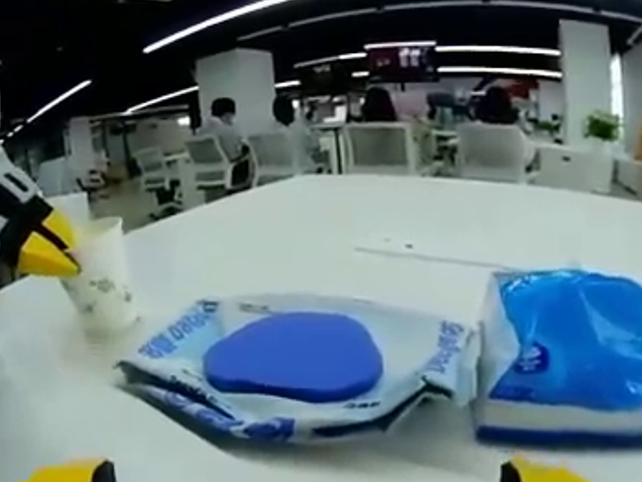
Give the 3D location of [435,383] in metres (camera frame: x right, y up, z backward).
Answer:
(0.051, -0.061, -0.157)

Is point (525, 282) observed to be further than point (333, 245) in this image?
No

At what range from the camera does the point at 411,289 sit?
1.125 feet

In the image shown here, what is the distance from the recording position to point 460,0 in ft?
13.987

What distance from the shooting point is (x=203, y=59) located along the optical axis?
5110 millimetres

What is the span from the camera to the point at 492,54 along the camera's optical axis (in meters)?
4.797

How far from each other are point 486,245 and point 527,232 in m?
0.098

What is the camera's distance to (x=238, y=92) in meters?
5.333

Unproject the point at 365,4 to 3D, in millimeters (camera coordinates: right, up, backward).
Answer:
(647, 3276, -4637)

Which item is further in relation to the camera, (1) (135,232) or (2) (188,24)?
(2) (188,24)

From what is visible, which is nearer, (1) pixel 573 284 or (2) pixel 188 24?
(1) pixel 573 284

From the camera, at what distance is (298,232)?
55.0 cm

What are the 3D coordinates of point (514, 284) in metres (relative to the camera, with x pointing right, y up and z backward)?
(0.110, -0.021, -0.201)

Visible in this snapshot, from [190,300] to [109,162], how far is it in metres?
5.473

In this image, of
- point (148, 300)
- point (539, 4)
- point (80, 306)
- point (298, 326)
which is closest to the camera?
point (298, 326)

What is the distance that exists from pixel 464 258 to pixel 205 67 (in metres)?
5.691

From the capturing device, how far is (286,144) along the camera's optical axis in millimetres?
3318

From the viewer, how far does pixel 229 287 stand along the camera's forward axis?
374 millimetres

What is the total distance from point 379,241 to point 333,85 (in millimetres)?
3815

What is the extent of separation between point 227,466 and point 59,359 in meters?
0.196

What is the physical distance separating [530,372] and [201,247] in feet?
1.473

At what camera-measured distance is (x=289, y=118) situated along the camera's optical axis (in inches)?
140.83

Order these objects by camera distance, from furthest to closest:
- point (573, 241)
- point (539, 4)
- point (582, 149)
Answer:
point (539, 4)
point (582, 149)
point (573, 241)
